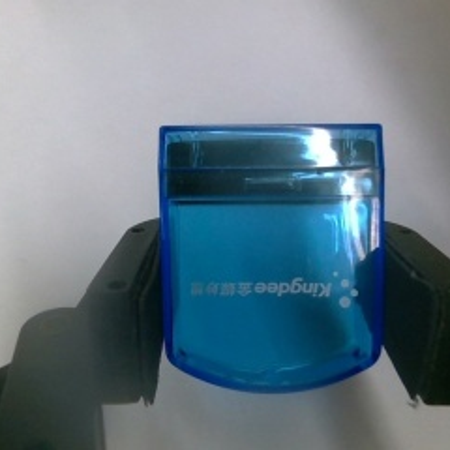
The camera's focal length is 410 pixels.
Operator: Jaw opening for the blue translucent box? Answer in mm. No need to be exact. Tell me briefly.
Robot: Edge to edge, the blue translucent box spans 42 millimetres.
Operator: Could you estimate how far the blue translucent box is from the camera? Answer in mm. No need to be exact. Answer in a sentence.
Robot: The estimated depth of the blue translucent box from the camera is 77 millimetres.
